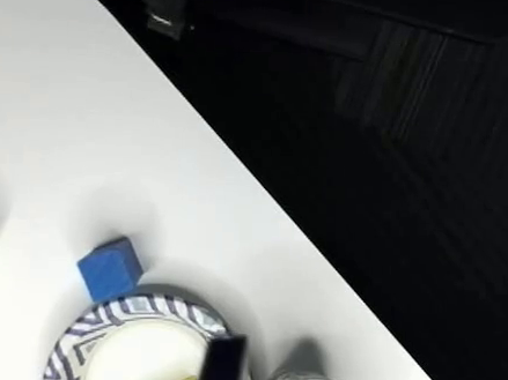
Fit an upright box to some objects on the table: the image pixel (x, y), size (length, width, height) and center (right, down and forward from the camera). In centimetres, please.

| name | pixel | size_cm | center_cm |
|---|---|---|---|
| blue block | [112, 270] | [3.5, 3.4, 6.5] | [-9.8, 5.4, 60.7] |

